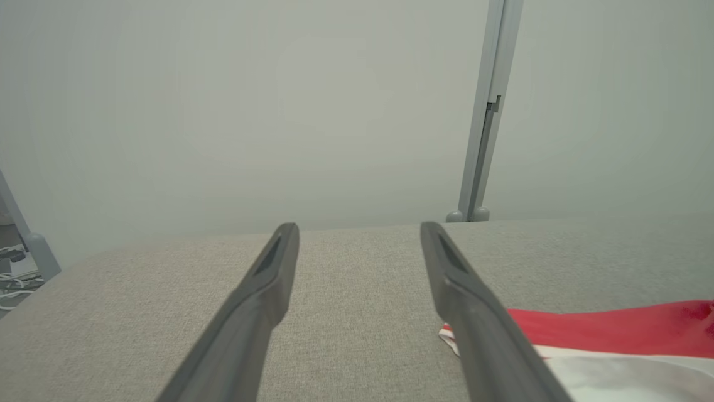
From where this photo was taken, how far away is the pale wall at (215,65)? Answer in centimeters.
The depth is 56.5cm.
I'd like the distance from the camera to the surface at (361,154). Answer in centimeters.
Estimated at 65.6cm.
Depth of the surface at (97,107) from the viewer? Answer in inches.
The surface at (97,107) sits about 22.4in away.
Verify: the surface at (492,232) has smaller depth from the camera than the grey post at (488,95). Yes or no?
yes
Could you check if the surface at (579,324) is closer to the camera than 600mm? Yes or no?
yes
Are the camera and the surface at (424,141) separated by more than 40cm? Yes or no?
yes
